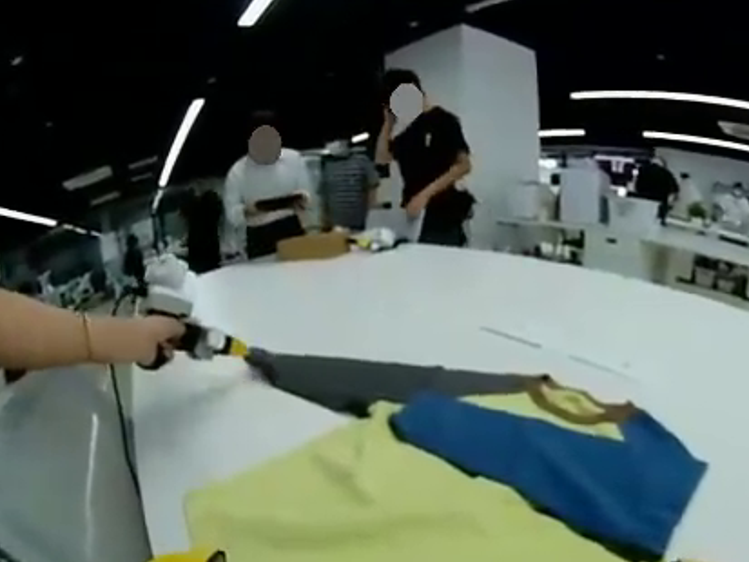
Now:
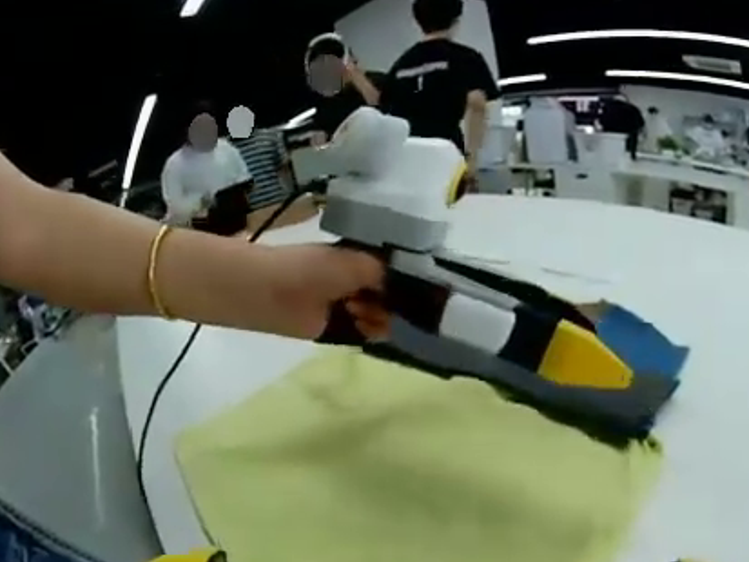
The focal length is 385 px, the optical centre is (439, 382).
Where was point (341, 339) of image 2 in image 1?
moved
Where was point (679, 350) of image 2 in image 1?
[698, 466]
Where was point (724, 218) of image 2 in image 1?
[745, 291]
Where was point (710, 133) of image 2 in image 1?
[738, 200]
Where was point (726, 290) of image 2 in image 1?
[748, 393]
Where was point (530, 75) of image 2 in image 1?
[570, 129]
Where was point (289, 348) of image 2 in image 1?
[308, 414]
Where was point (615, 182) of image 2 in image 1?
[643, 249]
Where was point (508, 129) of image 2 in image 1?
[543, 185]
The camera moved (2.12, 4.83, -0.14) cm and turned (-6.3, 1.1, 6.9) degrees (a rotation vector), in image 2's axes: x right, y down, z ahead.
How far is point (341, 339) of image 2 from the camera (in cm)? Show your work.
Match in image 1: it moved, so can't triangulate
Depth by eye: about 23.1 cm
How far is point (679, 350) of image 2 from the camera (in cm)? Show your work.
Match in image 1: (698, 466)
Lens distortion: too large to triangulate
Depth by eye: about 32.4 cm
